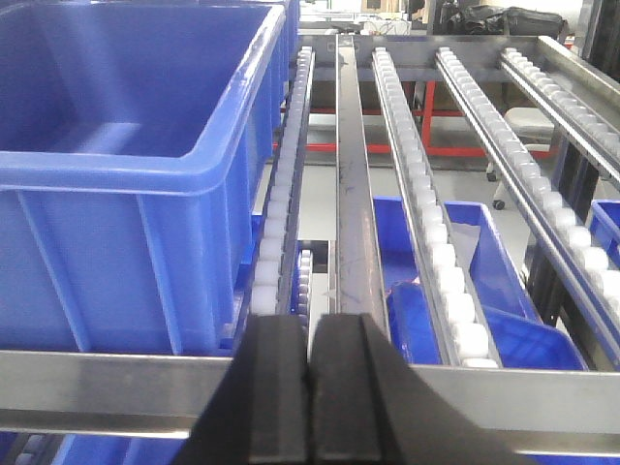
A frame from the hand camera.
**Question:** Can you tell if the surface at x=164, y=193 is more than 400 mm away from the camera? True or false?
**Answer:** False.

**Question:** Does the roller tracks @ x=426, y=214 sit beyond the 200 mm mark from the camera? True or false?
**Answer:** True.

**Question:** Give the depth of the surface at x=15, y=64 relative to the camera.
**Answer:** 601 mm.

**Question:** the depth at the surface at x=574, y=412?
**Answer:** 341 mm.

